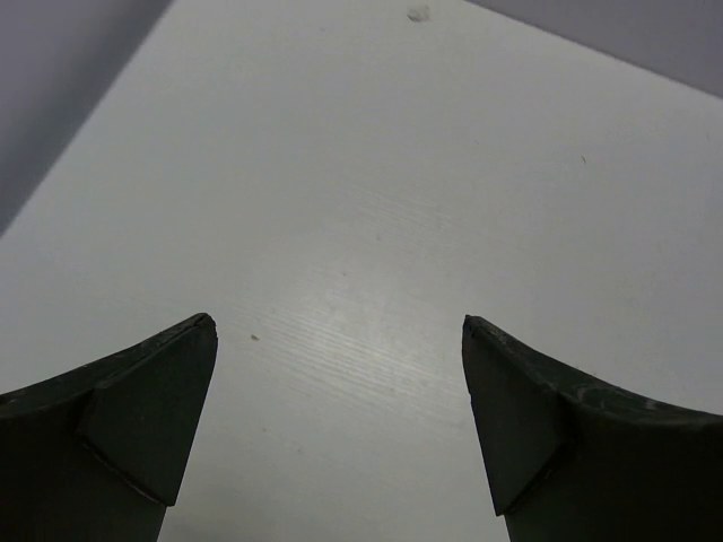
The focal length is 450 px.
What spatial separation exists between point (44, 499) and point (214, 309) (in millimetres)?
340

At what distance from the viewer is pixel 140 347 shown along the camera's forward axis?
11.0 cm

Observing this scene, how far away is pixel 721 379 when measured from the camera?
1.410 ft

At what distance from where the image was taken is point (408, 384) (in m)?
0.397

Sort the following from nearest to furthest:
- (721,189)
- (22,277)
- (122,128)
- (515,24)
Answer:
(22,277) < (122,128) < (721,189) < (515,24)

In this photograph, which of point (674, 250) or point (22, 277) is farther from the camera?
point (674, 250)

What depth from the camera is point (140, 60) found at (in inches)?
18.86

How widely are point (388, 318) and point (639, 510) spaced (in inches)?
13.94

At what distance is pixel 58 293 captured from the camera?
1.283ft

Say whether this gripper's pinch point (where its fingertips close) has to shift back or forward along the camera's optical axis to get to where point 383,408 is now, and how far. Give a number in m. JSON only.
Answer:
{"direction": "forward", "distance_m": 0.239}

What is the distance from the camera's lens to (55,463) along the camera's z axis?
71 mm

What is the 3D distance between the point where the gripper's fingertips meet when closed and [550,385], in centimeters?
7.8

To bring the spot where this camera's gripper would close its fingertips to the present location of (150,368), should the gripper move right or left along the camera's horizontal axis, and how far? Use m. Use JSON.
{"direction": "left", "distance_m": 0.042}

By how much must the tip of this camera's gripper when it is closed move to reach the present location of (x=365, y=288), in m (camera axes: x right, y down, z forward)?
(0.017, -0.004, 0.272)

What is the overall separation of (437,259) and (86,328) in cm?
32.7

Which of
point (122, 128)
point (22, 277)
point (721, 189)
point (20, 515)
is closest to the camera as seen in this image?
point (20, 515)

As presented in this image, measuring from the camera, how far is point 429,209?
45.6cm

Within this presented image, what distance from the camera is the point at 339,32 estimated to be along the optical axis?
0.519 metres

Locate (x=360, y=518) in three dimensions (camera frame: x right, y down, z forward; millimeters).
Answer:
(7, 198, 359)

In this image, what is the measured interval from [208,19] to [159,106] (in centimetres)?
13.0

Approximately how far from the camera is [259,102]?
0.476 meters

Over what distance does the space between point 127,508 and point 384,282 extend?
1.130 ft

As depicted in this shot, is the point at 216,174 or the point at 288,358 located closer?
the point at 288,358

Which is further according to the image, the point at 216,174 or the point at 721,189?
the point at 721,189

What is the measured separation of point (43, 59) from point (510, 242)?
1.615 feet

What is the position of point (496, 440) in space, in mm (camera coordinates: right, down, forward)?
(37, 43, 113)

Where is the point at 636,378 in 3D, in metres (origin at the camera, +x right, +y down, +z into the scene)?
(0.272, 0.099, 0.421)
